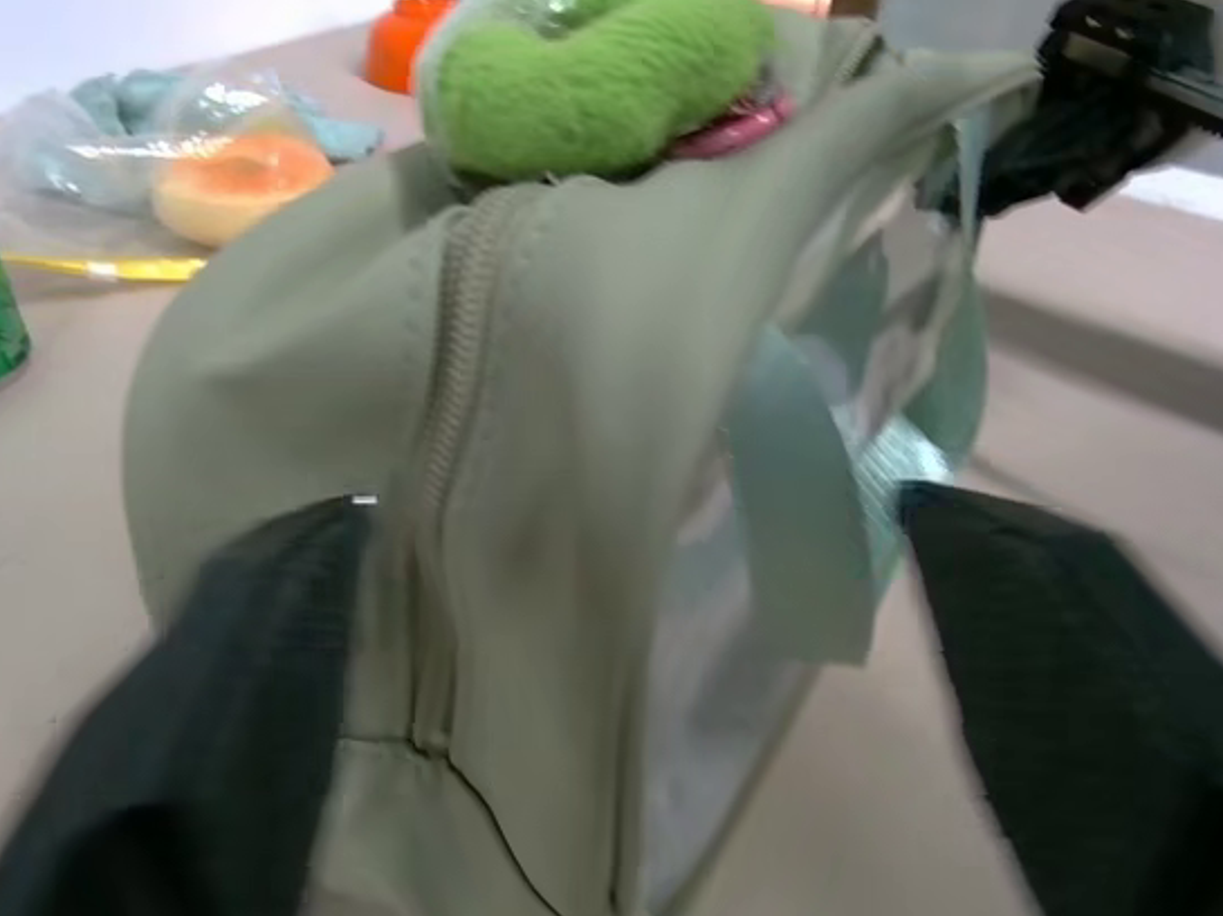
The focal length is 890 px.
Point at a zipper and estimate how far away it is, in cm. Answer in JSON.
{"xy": [472, 270], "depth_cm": 10.9}
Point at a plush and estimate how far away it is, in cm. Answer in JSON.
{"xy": [591, 57], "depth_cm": 12.9}
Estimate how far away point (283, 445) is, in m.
0.116
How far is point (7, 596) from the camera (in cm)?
26.2
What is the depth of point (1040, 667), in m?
0.075
